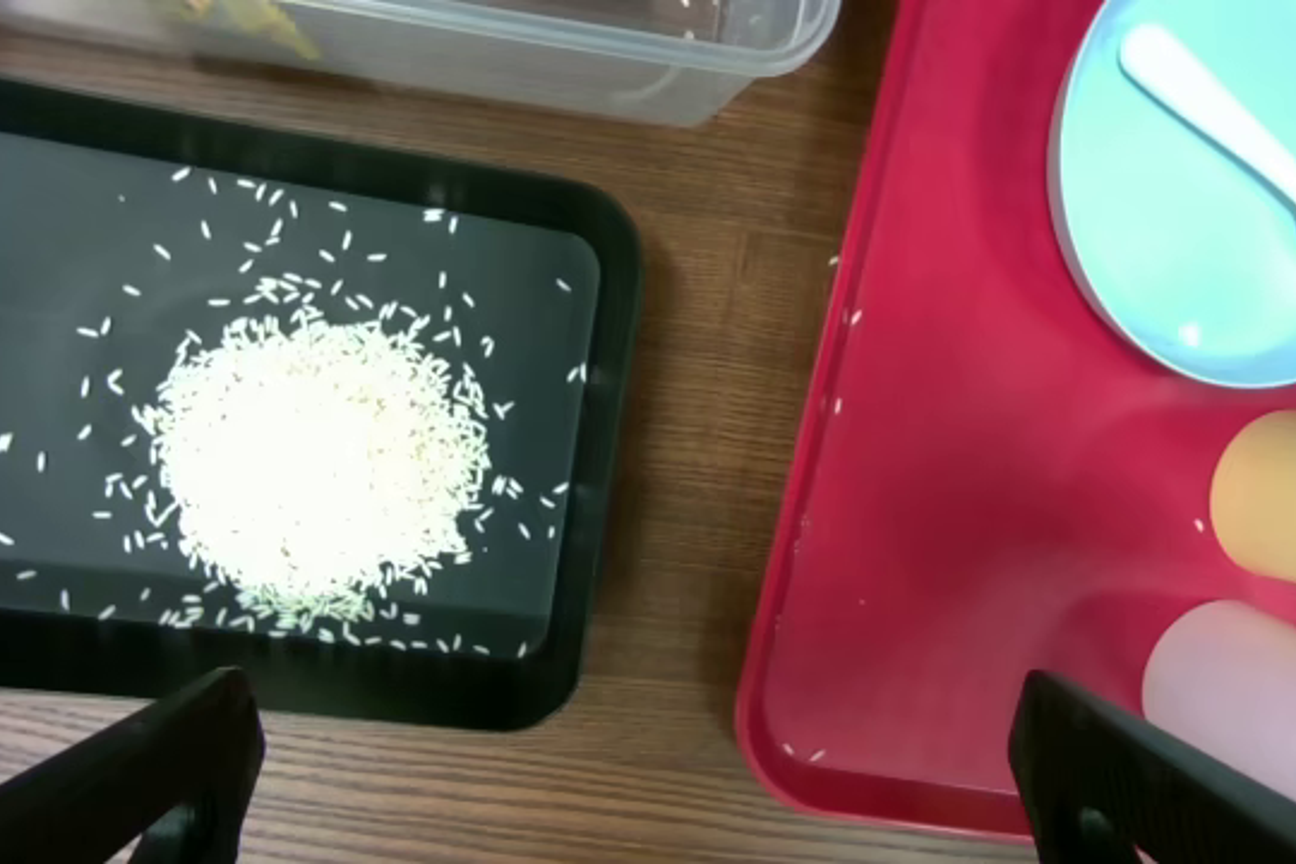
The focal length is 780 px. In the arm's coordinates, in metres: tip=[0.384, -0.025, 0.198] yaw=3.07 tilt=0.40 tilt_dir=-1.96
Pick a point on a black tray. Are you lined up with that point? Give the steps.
Black tray: at (30, 202)
Where the gripper would land: (568, 479)
Error right in the image ≈ -0.183 m
Error up in the image ≈ 0.097 m
Image right, in the arm's axes = (cos(yaw), sin(yaw)) = (cos(3.07), sin(3.07)) = (-0.997, 0.072)
Image up, in the arm's axes = (-sin(yaw), cos(yaw)) = (-0.072, -0.997)
Move = error right × image right + error up × image up = -0.183 × (-0.997, 0.072) + 0.097 × (-0.072, -0.997) = (0.175, -0.110) m
New position = tip + move = (0.384, -0.025) + (0.175, -0.110) = (0.559, -0.135) m
Distance to move = √(0.175² + (-0.110)²) = 0.207 m
Lined up (within 0.02 m)? 0.207 ≥ 0.02, so no
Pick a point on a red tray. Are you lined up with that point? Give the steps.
Red tray: at (994, 548)
Where the gripper would land: (568, 479)
Error right in the image ≈ 0.179 m
Error up in the image ≈ -0.031 m
Image right, in the arm's axes = (cos(yaw), sin(yaw)) = (cos(3.07), sin(3.07)) = (-0.997, 0.072)
Image up, in the arm's axes = (-sin(yaw), cos(yaw)) = (-0.072, -0.997)
Move = error right × image right + error up × image up = 0.179 × (-0.997, 0.072) + (-0.031) × (-0.072, -0.997) = (-0.176, 0.044) m
New position = tip + move = (0.384, -0.025) + (-0.176, 0.044) = (0.208, 0.019) m
Distance to move = √((-0.176)² + 0.044²) = 0.181 m
Lined up (within 0.02 m)? 0.181 ≥ 0.02, so no
